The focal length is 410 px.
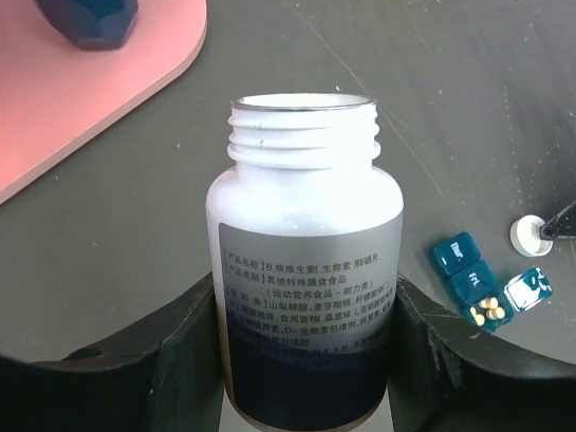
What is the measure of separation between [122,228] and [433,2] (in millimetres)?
421

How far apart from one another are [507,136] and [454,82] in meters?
0.08

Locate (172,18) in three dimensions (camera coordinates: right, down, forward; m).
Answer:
(-0.107, -0.183, 0.387)

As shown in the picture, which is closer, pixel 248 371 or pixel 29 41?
pixel 248 371

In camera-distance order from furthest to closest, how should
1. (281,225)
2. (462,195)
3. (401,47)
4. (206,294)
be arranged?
(401,47) > (462,195) > (206,294) > (281,225)

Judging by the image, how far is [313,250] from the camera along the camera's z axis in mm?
92

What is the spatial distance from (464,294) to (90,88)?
368 mm

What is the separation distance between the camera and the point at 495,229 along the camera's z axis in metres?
0.40

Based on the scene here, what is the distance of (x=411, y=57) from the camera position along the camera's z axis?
446mm

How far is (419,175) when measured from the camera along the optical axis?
0.41m

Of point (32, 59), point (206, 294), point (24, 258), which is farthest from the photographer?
point (32, 59)

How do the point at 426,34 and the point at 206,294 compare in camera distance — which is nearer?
the point at 206,294

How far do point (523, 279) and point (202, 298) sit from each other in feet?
1.12

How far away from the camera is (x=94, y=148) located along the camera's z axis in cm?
37.0

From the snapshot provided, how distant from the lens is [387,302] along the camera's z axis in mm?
109

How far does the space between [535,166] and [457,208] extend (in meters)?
0.11

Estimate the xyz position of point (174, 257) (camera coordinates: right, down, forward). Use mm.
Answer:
(-95, 35, 352)

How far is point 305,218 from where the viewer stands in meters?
0.09

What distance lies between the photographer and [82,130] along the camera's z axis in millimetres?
348

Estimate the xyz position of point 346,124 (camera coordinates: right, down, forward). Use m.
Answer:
(0.013, -0.020, 0.091)

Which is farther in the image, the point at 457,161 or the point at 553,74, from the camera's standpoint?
the point at 553,74

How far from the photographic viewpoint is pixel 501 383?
54mm

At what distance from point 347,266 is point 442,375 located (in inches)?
1.20
